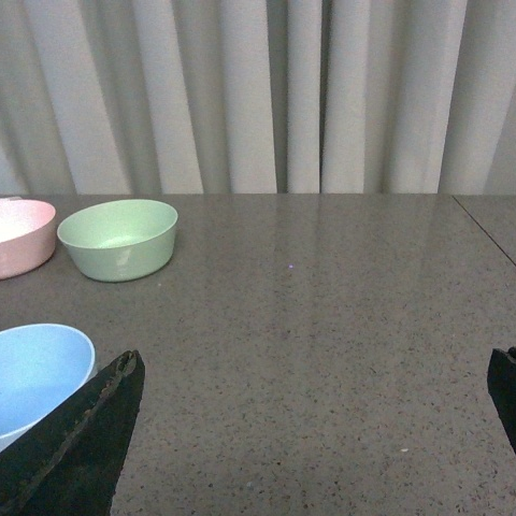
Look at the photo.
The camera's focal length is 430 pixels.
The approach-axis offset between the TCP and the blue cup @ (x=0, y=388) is 0.09 metres.
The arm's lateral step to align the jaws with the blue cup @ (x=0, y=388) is 0.16 metres to the left.
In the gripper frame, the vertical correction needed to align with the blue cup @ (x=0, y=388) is 0.11 metres down.
